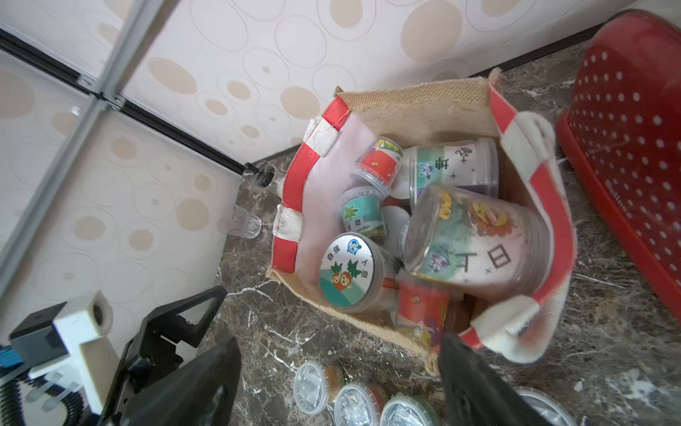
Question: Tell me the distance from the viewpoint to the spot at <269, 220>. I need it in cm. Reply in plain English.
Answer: 70.7cm or so.

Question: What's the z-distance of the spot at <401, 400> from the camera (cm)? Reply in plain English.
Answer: I'd say 30.6cm.

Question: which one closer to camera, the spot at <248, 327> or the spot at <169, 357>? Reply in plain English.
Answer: The nearer one is the spot at <169, 357>.

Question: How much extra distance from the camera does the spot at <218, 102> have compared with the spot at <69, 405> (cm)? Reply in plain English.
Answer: It's 45.7cm farther away.

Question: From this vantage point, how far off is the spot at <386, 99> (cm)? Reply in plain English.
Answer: Estimated at 26.5cm.

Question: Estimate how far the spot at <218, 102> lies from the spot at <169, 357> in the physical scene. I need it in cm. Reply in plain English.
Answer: Roughly 60.3cm in a straight line.

